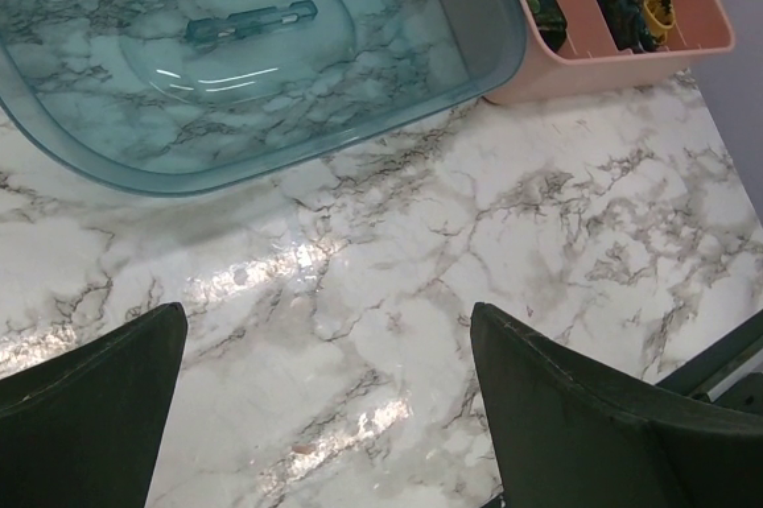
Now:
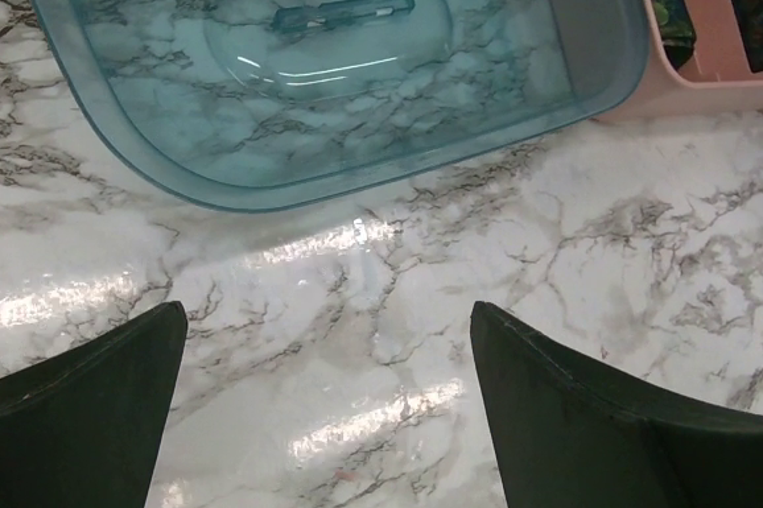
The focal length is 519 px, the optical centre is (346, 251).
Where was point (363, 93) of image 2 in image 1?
[279, 93]
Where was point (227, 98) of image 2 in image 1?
[149, 106]
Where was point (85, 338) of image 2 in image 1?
[28, 342]
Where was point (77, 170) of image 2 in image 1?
[5, 183]
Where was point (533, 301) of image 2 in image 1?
[460, 270]
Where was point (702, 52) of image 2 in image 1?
[574, 34]
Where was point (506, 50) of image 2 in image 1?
[406, 48]
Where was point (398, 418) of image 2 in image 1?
[345, 390]
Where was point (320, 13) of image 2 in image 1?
[229, 24]
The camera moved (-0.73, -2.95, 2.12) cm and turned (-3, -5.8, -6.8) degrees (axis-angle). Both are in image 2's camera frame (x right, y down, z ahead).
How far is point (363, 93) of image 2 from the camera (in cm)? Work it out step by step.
Match in image 1: (279, 93)
Lens distortion: small
Corrected for the turn = (279, 93) rotated by (3, 5.8, 6.8) degrees = (352, 60)
Shift in y = 60 − 93 = -33 px
Pixels from centre = 60 − 251 = -191 px
Depth = (focal length × move down − pixels from centre × move ahead) ÷ shift = (519 × (-2.95) − (-191) × 2.12) ÷ (-33) = (-1531.05 − (-404.92)) ÷ (-33) = -1126.13 ÷ (-33) = 34.1 cm
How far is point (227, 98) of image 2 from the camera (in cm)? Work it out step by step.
Match in image 1: (149, 106)
Lens distortion: small
Corrected for the turn = (149, 106) rotated by (3, 5.8, 6.8) degrees = (224, 62)
Shift in y = 62 − 98 = -36 px
Pixels from centre = 62 − 251 = -189 px
Depth = (focal length × move down − pixels from centre × move ahead) ÷ shift = (519 × (-2.95) − (-189) × 2.12) ÷ (-36) = (-1531.05 − (-400.68)) ÷ (-36) = -1130.37 ÷ (-36) = 31.4 cm
